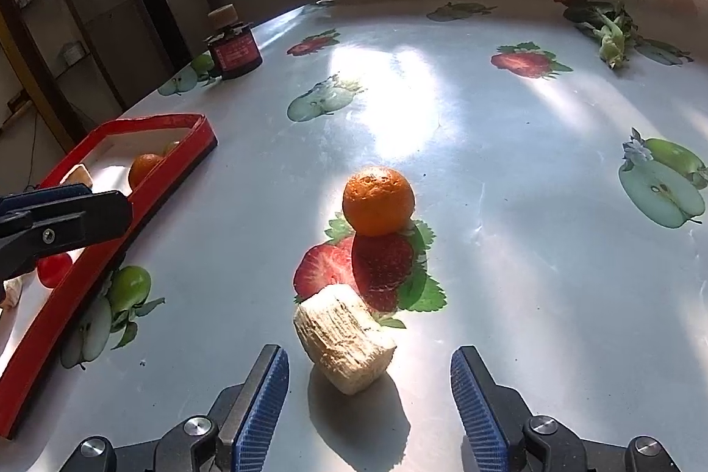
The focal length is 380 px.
Prompt: Taking the camera as the origin, where is the pale slice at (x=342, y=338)? Express it as x, y, z in cm along x right, y down, z forward.
Response: [-0.9, 2.9, 13.0]

